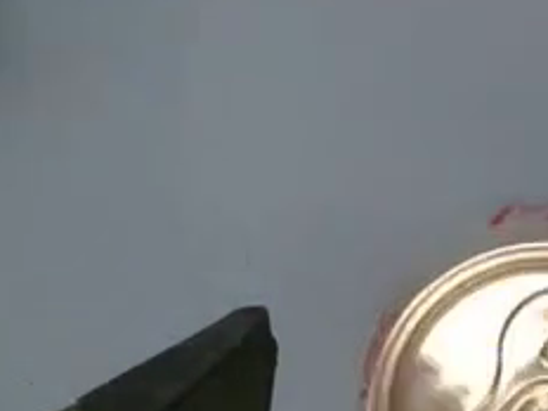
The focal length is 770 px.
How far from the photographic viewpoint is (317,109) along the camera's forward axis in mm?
256

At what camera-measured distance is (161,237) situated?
0.878 feet

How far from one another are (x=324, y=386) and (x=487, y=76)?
0.371ft

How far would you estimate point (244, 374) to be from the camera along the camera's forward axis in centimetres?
9.3

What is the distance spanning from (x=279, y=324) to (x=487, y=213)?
77 millimetres

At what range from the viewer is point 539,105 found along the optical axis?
0.235 meters

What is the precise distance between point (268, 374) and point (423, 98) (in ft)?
0.525

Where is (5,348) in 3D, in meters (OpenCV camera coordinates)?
(-0.089, 0.049, 0.280)

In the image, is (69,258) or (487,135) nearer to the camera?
(487,135)

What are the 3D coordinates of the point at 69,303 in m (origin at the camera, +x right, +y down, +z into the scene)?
(-0.067, 0.033, 0.275)

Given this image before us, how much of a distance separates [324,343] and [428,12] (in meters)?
0.113

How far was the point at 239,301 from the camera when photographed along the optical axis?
258mm

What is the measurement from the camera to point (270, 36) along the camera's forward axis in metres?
0.262

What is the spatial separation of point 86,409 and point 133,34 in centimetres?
21.5

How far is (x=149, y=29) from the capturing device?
0.275 m

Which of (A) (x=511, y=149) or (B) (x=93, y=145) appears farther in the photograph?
(B) (x=93, y=145)

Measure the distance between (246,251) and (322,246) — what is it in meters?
0.025

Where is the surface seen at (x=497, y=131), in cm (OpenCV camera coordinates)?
(7.2, -2.4, 23.8)

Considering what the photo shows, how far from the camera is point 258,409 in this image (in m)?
0.099

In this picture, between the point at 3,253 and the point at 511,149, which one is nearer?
the point at 511,149

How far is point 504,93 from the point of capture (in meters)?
0.238
